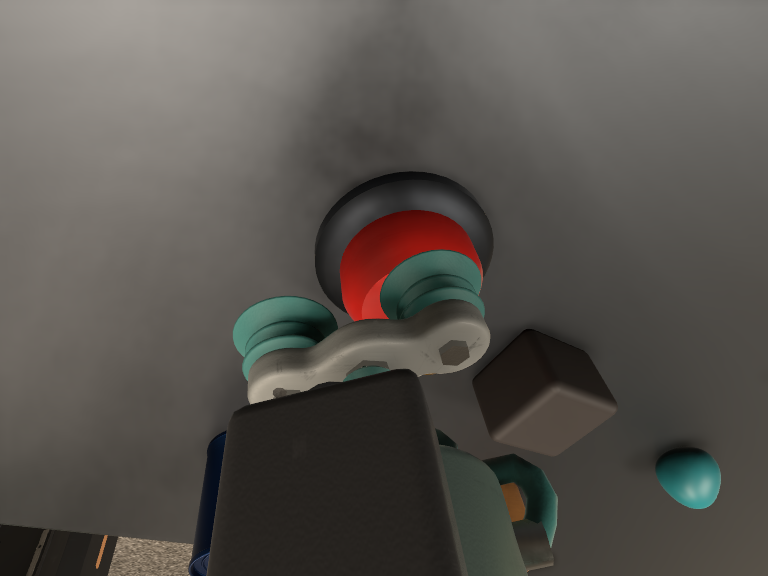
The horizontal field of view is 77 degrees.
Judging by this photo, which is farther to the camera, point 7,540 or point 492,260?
point 7,540

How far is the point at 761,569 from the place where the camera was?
28.98 inches

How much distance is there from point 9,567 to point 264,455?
3.344 ft

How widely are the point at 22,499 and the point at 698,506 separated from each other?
535 millimetres

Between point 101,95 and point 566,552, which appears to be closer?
point 101,95

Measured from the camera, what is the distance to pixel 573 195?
245 mm

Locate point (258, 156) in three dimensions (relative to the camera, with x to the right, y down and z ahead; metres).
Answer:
(-0.054, -0.057, 0.210)

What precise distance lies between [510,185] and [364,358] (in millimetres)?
143

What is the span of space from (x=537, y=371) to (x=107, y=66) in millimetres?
253

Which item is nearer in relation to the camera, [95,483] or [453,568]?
[453,568]

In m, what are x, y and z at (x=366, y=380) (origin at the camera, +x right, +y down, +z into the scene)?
(-0.003, 0.014, 0.076)

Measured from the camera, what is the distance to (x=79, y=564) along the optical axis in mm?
784

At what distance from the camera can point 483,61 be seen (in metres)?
0.197

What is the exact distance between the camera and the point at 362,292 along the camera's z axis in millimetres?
213

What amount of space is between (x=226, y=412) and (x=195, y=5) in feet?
0.785

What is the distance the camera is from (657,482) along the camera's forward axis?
1.584 ft

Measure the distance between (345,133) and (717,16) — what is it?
159mm

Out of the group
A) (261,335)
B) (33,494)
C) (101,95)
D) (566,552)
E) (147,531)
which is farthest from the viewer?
(566,552)

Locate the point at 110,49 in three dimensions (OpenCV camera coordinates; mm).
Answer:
(-100, -87, 177)

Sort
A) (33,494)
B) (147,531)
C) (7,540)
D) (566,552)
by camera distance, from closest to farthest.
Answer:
1. (33,494)
2. (147,531)
3. (566,552)
4. (7,540)

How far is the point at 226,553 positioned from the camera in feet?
0.201

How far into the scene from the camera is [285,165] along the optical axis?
215mm

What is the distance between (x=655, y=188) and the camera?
0.249 metres
